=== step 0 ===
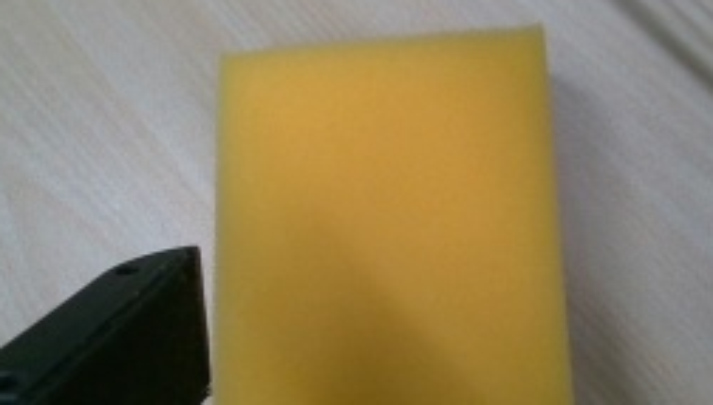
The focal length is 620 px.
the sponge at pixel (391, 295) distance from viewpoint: 115 millimetres
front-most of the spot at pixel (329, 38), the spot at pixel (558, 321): the spot at pixel (558, 321)
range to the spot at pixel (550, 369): 107 millimetres
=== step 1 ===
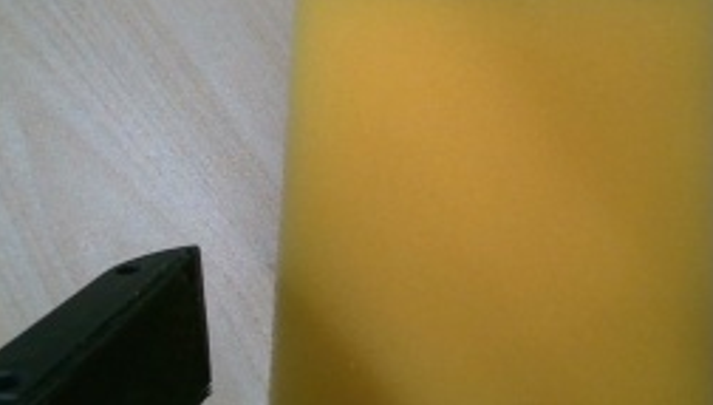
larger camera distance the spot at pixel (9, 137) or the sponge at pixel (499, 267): the spot at pixel (9, 137)
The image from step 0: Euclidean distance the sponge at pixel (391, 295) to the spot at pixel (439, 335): 12 millimetres
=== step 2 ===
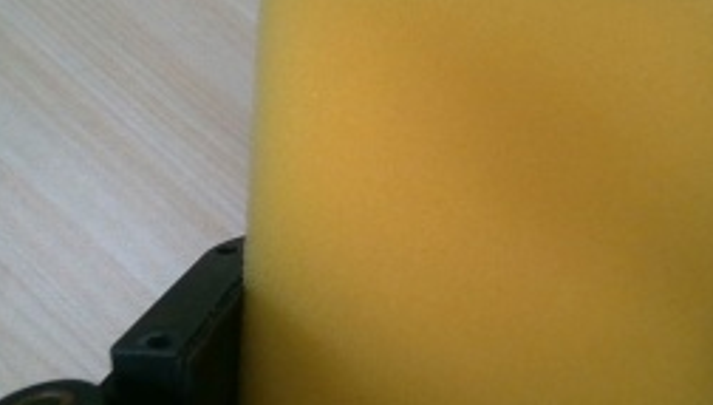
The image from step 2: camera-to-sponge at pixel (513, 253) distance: 72 millimetres
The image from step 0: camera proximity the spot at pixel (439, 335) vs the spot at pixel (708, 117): the spot at pixel (439, 335)
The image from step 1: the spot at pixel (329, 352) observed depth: 95 millimetres
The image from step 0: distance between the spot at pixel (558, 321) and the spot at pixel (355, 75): 62 millimetres
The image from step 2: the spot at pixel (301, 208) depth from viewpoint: 77 millimetres
